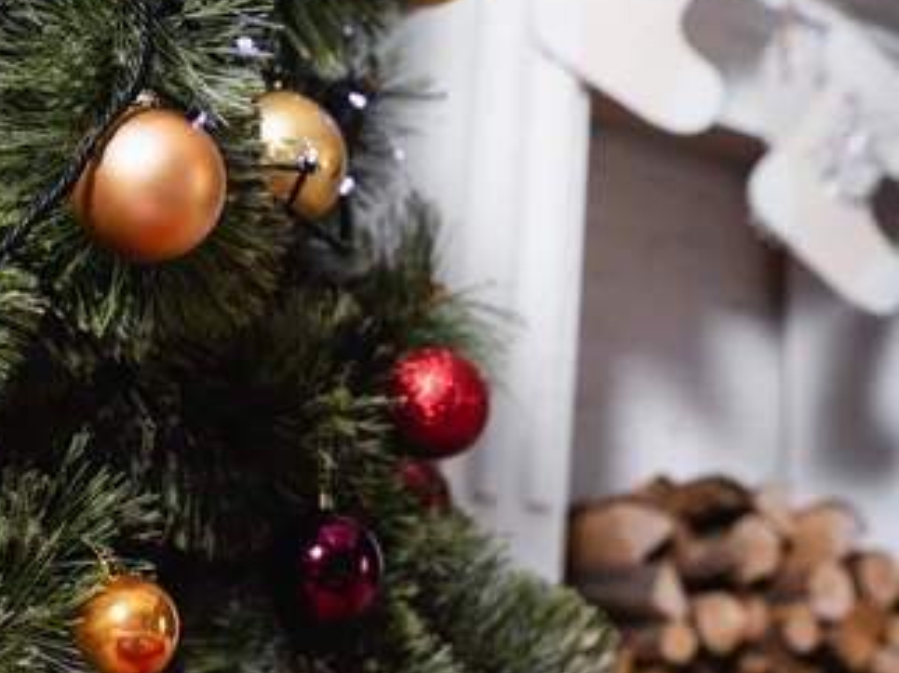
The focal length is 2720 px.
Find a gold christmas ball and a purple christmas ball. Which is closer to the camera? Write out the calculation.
Gold christmas ball: pixel (152, 188), depth: about 130.6 cm
Purple christmas ball: pixel (339, 568), depth: about 149.4 cm
Compare the depths: 130.6 < 149.4
Closer to the camera: gold christmas ball
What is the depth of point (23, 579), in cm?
134.9
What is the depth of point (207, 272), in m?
1.39
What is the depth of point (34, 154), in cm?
135.7
